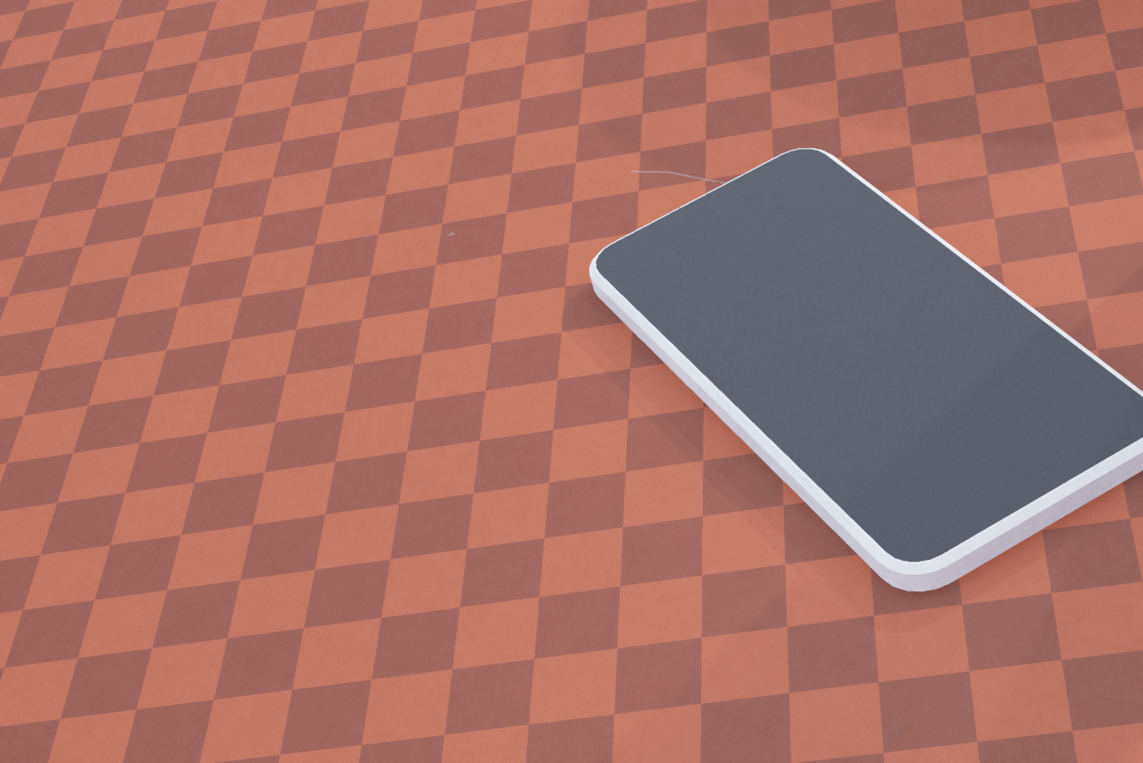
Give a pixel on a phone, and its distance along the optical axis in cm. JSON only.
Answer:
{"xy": [874, 366], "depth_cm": 50.2}

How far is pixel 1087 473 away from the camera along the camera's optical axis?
0.462 m

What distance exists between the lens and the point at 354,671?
481mm

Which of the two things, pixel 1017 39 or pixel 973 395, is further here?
pixel 1017 39

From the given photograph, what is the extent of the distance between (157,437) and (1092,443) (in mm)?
230

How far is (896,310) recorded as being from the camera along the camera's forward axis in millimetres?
515

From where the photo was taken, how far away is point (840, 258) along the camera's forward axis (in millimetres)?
534

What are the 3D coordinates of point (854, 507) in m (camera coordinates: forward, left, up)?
(0.471, -0.059, -0.026)

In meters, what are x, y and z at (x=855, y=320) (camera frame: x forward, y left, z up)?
(0.516, -0.065, 0.014)

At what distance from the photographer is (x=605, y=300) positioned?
0.552 m

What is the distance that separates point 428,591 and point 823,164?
0.155 metres

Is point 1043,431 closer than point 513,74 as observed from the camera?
Yes

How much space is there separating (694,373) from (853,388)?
1.53 inches

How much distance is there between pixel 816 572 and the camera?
0.471 meters

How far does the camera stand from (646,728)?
1.475 feet

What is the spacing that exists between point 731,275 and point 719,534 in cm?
7.9

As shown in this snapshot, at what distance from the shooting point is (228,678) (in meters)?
0.489

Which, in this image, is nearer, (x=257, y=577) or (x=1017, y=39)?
(x=257, y=577)
